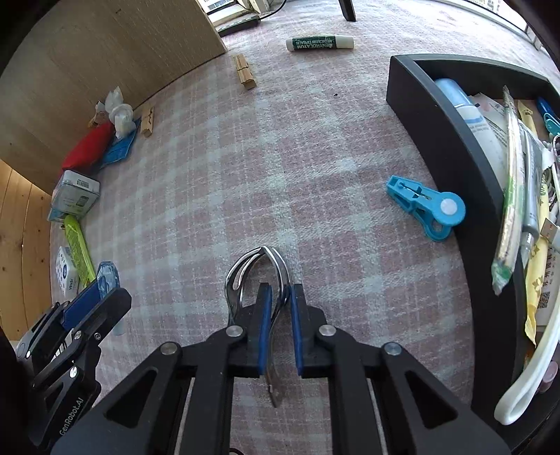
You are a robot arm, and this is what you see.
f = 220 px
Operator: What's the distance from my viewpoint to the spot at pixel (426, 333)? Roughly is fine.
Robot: Approx. 0.10 m
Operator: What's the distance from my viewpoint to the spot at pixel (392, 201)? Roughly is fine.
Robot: Approx. 0.12 m
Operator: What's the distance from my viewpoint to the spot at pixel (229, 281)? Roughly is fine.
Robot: Approx. 0.14 m
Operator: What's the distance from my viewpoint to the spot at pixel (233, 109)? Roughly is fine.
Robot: Approx. 0.17 m
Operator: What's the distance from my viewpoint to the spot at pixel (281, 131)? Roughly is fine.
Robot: Approx. 0.15 m
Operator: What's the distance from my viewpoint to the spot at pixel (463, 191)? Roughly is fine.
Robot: Approx. 0.09 m
